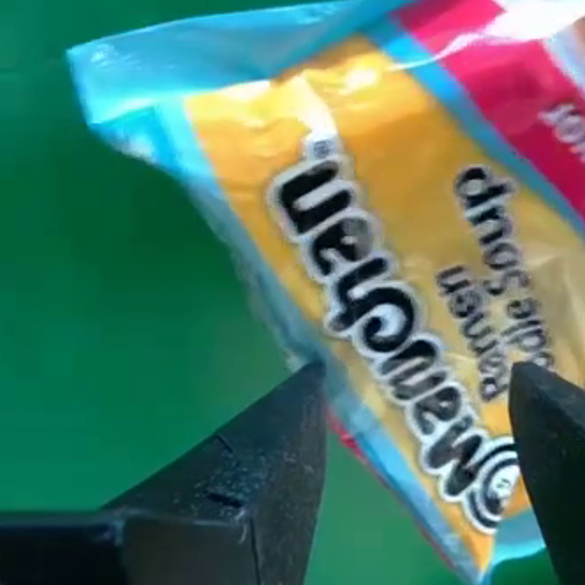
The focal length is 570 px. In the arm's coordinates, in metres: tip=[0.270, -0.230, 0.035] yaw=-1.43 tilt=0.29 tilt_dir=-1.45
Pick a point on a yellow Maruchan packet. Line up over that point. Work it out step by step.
Yellow Maruchan packet: at (525, 284)
Where the gripper would land: (422, 383)
Gap right in the image: about 0.018 m
Gap up in the image: about 0.021 m
Image right, in the arm's axes = (cos(yaw), sin(yaw)) = (cos(-1.43), sin(-1.43)) = (0.140, -0.990)
Image up, in the arm's axes = (-sin(yaw), cos(yaw)) = (0.990, 0.140)
Move = gap right * image right + gap up * image up = 0.018 * (0.140, -0.990) + 0.021 * (0.990, 0.140) = (0.023, -0.015) m
Target = tip + move = (0.270, -0.230) + (0.023, -0.015) = (0.293, -0.245) m
Distance to move = sqrt(0.023^2 + (-0.015)^2) = 0.027 m
Already lined up (within 0.02 m)? 0.027 >= 0.02, so no
